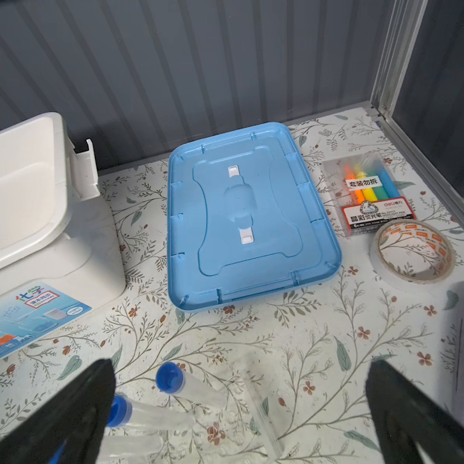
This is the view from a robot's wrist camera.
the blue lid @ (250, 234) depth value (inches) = 16
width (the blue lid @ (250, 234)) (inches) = 10
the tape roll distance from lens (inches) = 14
